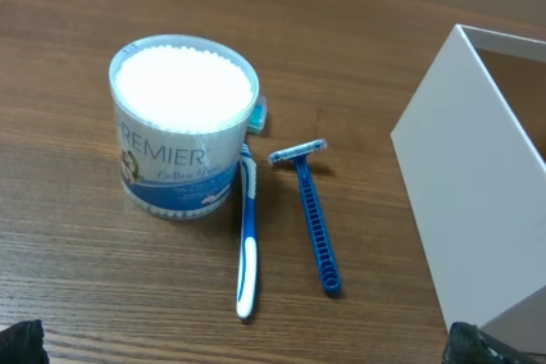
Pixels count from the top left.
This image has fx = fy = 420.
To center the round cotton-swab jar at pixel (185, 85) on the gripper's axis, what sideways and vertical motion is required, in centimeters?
3 centimeters to the left; 3 centimeters up
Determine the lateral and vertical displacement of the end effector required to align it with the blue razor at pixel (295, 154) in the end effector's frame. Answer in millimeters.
34 millimeters to the right; 32 millimeters down
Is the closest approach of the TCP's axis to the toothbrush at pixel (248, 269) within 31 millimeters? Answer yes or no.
no
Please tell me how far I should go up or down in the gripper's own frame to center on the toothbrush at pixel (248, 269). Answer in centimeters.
7 centimeters down
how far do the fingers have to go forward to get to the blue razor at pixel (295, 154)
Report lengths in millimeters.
209 millimeters
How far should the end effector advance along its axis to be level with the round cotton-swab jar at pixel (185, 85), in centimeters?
15 centimeters
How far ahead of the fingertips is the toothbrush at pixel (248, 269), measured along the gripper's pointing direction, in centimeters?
12 centimeters
